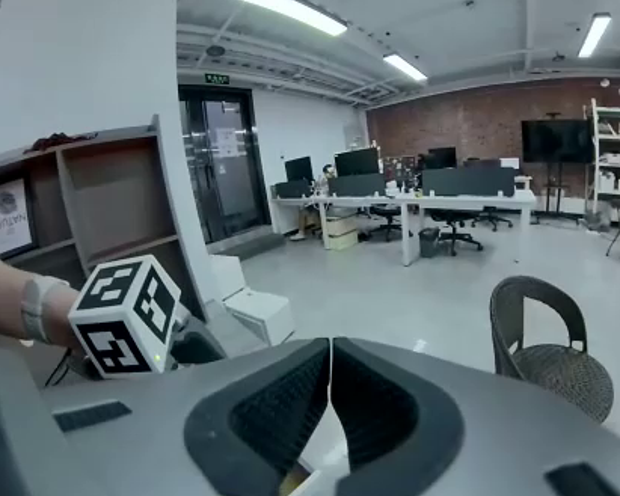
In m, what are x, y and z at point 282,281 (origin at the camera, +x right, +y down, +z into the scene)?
(-0.315, 0.385, 2.638)

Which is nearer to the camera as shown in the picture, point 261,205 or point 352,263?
point 352,263

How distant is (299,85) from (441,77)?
9.656 ft

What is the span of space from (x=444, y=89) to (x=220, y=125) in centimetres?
441.8

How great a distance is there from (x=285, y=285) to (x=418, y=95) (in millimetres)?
4825

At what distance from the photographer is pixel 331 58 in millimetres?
2940

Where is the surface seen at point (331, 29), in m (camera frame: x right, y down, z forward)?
(0.166, -2.077, 1.627)

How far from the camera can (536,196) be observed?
2909 mm

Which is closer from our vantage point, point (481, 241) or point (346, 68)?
point (481, 241)

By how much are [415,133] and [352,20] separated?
3.148 meters

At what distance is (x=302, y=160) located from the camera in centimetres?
332.6

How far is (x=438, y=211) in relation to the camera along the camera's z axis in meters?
2.604

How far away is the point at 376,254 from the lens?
2952 millimetres

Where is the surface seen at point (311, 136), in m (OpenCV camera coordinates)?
(0.010, -2.300, 4.390)

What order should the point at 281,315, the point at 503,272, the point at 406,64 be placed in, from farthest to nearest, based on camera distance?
the point at 406,64 > the point at 503,272 > the point at 281,315

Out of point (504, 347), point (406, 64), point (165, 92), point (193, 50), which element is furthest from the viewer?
point (406, 64)

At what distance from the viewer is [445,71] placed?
3.287m

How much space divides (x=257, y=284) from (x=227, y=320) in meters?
2.021

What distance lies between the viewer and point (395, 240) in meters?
3.301

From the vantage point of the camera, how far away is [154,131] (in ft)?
1.653

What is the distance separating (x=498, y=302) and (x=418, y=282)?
5.055ft

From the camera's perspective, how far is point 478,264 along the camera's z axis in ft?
6.961
